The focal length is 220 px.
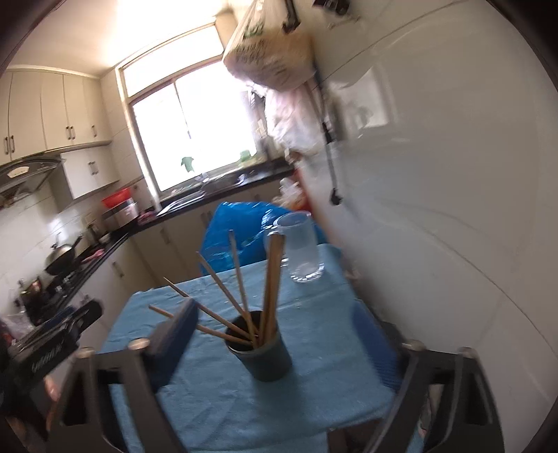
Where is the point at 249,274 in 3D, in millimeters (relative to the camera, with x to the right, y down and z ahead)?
(-72, 91, 587)

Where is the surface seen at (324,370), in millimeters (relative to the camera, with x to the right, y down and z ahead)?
(78, 202, 287)

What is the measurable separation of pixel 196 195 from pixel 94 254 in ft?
3.330

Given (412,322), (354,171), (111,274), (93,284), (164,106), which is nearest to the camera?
(412,322)

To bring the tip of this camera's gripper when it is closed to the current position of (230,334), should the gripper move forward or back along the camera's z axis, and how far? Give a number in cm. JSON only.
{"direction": "forward", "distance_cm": 16.3}

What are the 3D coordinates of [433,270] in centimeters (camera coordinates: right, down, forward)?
(25.5, 4.6, 27.4)

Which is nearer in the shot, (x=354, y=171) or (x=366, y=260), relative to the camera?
(x=354, y=171)

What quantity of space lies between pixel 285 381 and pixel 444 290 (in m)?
0.289

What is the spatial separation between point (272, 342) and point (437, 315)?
28.2 centimetres

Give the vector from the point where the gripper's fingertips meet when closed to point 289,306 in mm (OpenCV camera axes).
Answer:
(30, 100, 312)

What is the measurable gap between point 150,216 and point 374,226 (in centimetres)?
182.6

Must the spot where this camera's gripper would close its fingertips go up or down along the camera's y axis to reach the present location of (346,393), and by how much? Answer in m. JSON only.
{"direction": "down", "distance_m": 0.183}

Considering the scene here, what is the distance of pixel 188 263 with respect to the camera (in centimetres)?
166.0

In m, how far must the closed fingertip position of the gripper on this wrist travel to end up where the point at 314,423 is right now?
0.234

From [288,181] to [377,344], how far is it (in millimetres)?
1218

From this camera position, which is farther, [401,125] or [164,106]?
[164,106]

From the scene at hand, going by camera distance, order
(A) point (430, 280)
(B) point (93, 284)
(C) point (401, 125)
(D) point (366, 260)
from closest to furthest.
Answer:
(C) point (401, 125) < (A) point (430, 280) < (D) point (366, 260) < (B) point (93, 284)

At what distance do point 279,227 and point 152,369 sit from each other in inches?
15.91

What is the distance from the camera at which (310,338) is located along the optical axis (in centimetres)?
35.2

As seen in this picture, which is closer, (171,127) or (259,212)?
(259,212)

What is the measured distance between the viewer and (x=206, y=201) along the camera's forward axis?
1.457 meters

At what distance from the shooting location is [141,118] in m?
1.627

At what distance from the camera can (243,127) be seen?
5.897ft

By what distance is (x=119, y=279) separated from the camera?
4.074 ft

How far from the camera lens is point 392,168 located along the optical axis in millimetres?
319

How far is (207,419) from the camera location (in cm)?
24.3

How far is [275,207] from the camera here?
859 mm
